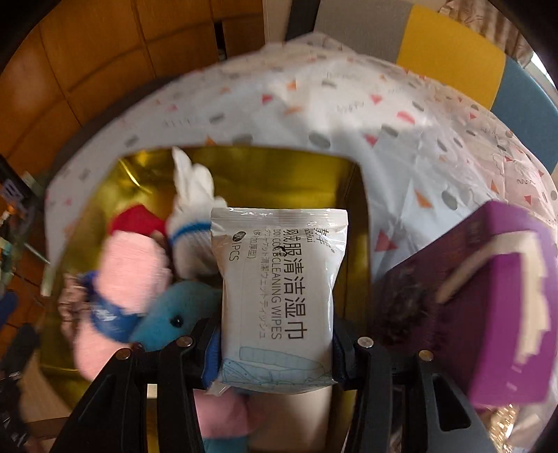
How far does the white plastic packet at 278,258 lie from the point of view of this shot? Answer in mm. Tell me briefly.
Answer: 104 millimeters from the camera.
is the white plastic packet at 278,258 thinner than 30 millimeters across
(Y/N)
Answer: N
